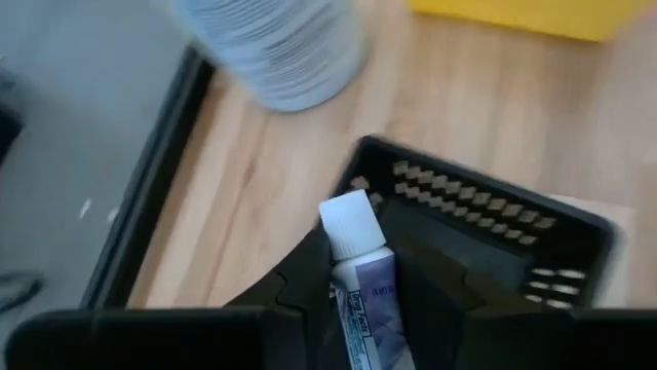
From the camera, how far is the point at (274, 126)? (in inches) Return JSON.
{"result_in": 9.8}
Is there a white cap in this image? Return JSON.
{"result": true}
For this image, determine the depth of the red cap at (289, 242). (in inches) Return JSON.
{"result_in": null}
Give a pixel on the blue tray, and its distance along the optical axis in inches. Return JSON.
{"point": null, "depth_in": null}
